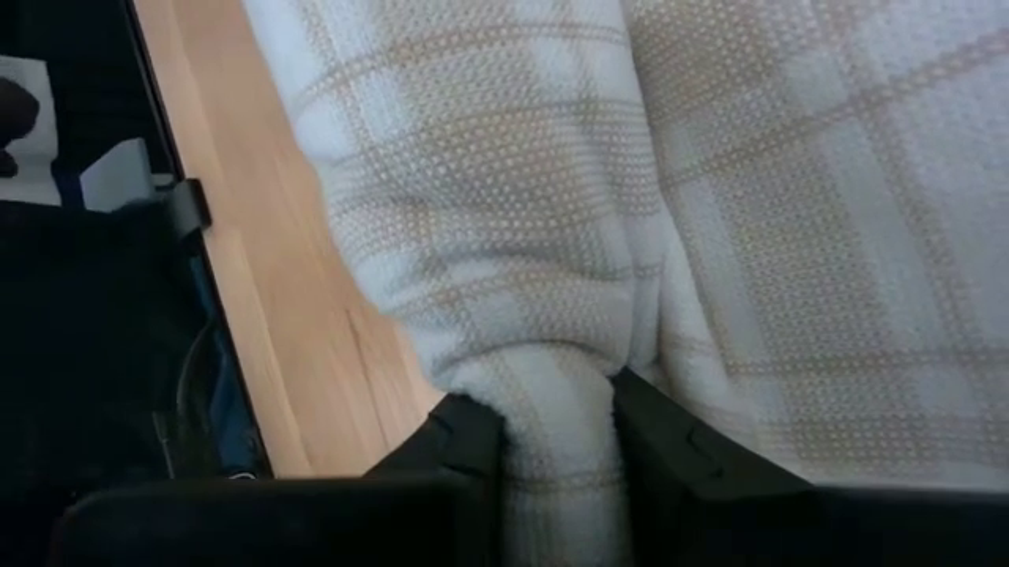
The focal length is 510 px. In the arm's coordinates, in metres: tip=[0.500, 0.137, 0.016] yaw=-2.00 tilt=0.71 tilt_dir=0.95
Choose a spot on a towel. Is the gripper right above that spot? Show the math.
Towel: pixel (555, 394)
Spot straight below the gripper: (589, 354)
Offset right in the picture ≈ 0.017 m (measured parallel to the ground, though from here the point appears left of the landing spot)
Offset up in the picture ≈ 0.009 m (measured parallel to the ground, though from here the point appears below the landing spot)
Picture right, in the arm's axes = (cos(yaw), sin(yaw)) = (cos(-2.00), sin(-2.00)) = (-0.416, -0.909)
Picture up, in the arm's axes = (-sin(yaw), cos(yaw)) = (0.909, -0.416)
Move = offset right × picture right + offset up × picture up = 0.017 × (-0.416, -0.909) + 0.009 × (0.909, -0.416) = (0.001, -0.019) m
Goal = tip + move = (0.500, 0.137) + (0.001, -0.019) = (0.501, 0.118) m
Length of the move = √(0.001² + (-0.019)²) = 0.019 m
Lined up (within 0.02 m)? 0.019 < 0.02, so yes
